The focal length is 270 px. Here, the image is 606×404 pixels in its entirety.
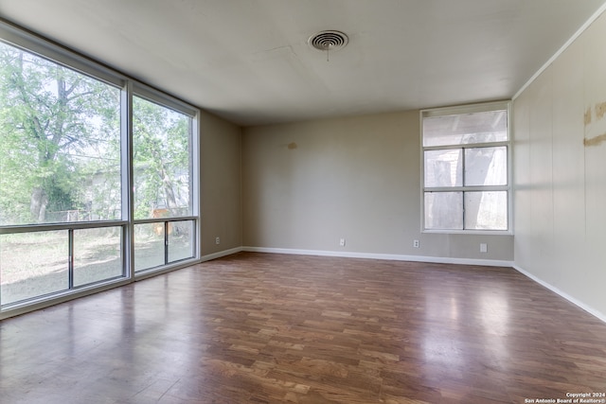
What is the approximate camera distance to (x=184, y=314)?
2.60 metres

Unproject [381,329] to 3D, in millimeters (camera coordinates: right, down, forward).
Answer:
(642, 1050, 2252)

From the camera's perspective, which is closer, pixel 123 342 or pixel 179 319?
pixel 123 342

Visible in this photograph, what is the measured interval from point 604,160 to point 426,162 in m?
2.62

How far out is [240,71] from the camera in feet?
11.3

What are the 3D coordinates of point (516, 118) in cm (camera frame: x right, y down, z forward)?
(332, -130, 426)

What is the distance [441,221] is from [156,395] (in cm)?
473

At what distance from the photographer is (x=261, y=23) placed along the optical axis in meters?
2.50

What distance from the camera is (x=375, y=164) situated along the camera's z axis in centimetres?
514

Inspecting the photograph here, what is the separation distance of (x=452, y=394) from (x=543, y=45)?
347cm

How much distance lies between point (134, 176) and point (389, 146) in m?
4.16

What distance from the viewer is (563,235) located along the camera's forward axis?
2.97 meters

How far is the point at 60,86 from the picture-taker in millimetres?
2953

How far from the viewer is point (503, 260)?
4441mm

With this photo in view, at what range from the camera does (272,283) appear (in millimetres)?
3621

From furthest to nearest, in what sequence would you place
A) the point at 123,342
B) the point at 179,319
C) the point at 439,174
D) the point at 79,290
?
1. the point at 439,174
2. the point at 79,290
3. the point at 179,319
4. the point at 123,342

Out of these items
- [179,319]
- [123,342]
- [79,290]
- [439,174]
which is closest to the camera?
[123,342]

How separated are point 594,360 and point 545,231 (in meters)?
2.00

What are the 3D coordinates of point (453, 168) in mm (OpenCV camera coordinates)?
(2615, -577, 4777)

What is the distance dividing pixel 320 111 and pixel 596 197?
3803 mm

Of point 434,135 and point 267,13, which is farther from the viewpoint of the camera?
point 434,135

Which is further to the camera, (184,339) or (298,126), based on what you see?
(298,126)

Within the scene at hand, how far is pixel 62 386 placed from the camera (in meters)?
1.58
